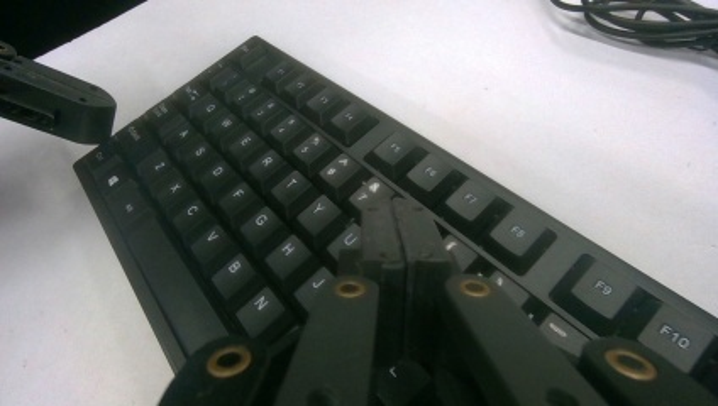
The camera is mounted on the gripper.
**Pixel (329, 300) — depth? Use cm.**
6 cm.

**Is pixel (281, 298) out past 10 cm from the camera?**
yes

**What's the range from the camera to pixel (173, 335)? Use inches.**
Approximately 5 in.

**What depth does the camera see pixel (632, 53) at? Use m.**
0.18 m or so.

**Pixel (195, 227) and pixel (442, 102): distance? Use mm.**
Best guess: 133 mm.

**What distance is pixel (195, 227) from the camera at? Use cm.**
Somewhere near 15 cm.

